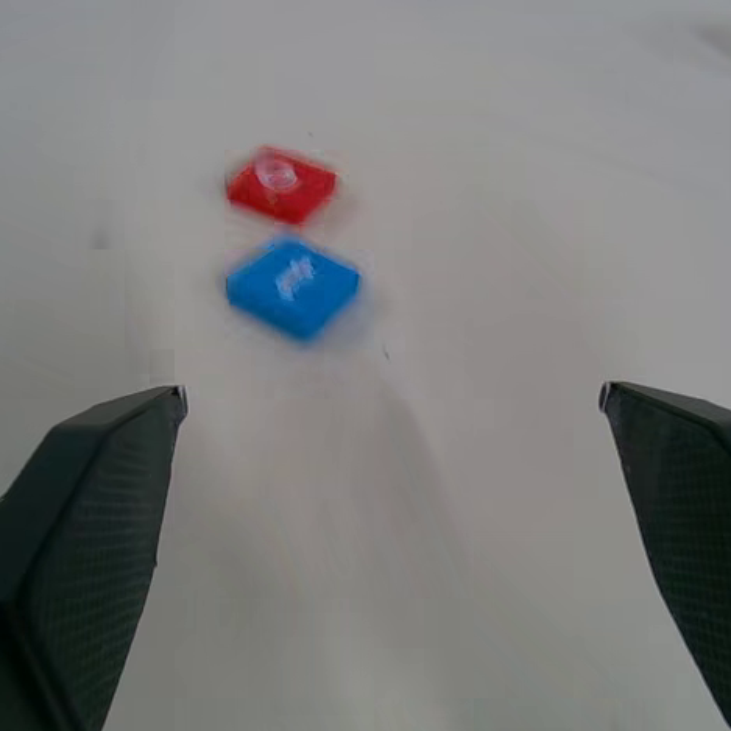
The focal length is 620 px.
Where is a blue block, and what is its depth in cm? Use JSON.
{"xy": [292, 287], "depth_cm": 19.5}
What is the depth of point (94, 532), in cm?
6.9
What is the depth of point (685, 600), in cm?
8.0
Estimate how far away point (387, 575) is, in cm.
14.6
